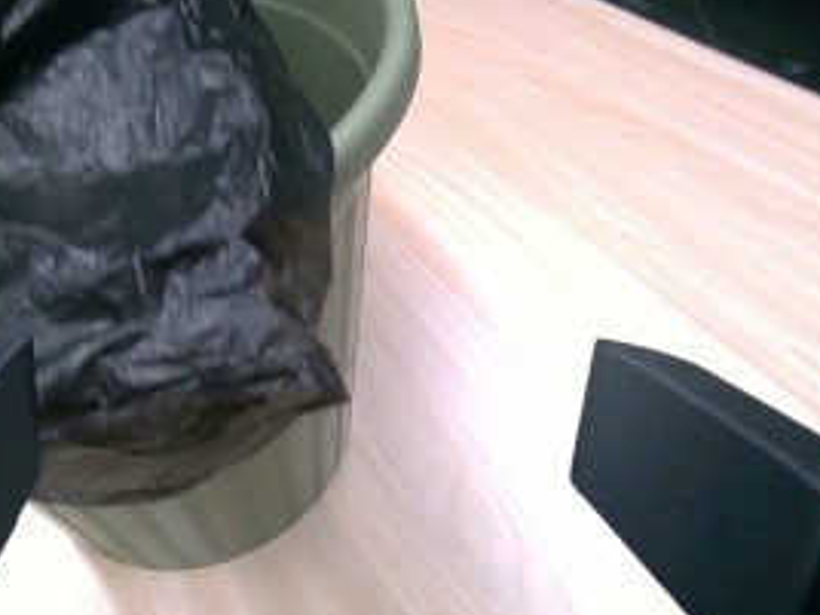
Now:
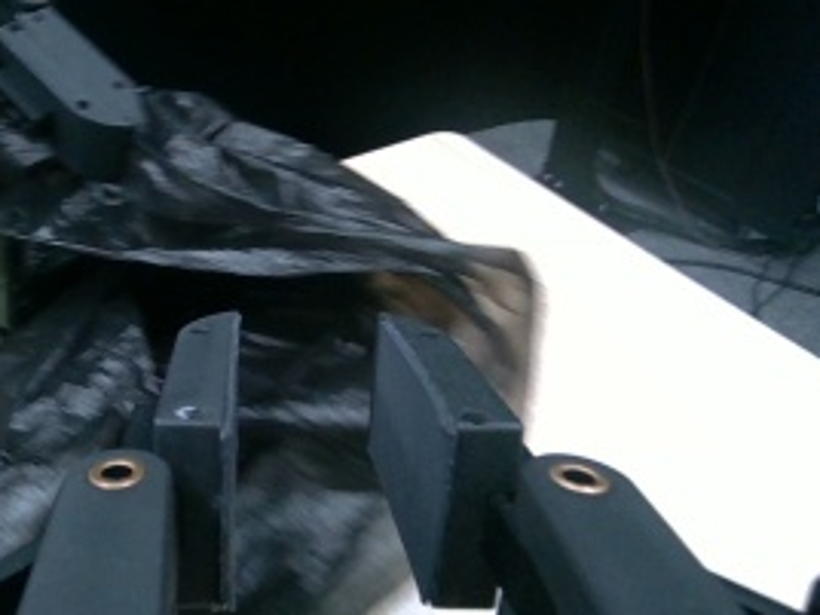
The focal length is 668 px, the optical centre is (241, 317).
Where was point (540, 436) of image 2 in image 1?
[554, 201]
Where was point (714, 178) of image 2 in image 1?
[752, 9]
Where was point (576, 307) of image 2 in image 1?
[592, 86]
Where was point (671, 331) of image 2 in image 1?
[691, 98]
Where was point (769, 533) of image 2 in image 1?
[784, 262]
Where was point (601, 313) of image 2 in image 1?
[618, 89]
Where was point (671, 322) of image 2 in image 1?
[692, 90]
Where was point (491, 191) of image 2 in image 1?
out of view
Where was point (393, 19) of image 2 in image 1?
out of view
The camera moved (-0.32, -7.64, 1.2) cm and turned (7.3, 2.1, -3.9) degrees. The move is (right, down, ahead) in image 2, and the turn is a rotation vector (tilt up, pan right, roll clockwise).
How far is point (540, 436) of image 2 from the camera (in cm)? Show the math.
In image 1: (554, 201)
Lens distortion: small
Without the rotation = (554, 201) rotated by (-7.3, -2.1, 3.9) degrees = (525, 308)
Shift in y = 308 − 436 = -128 px
Pixels from centre = 308 − 317 = -9 px
Depth = (focal length × move down − pixels from centre × move ahead) / shift = (668 × (-7.64) − (-9) × 1.2) / (-128) = (-5103.52 − (-10.8)) / (-128) = -5092.72 / (-128) = 39.8 cm
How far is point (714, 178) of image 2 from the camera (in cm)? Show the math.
In image 1: (752, 9)
Lens distortion: small
Without the rotation = (752, 9) rotated by (-7.3, -2.1, 3.9) degrees = (708, 145)
Shift in y = 145 − 178 = -33 px
Pixels from centre = 145 − 317 = -172 px
Depth = (focal length × move down − pixels from centre × move ahead) / shift = (668 × (-7.64) − (-172) × 1.2) / (-33) = (-5103.52 − (-206.4)) / (-33) = -4897.12 / (-33) = 148.4 cm
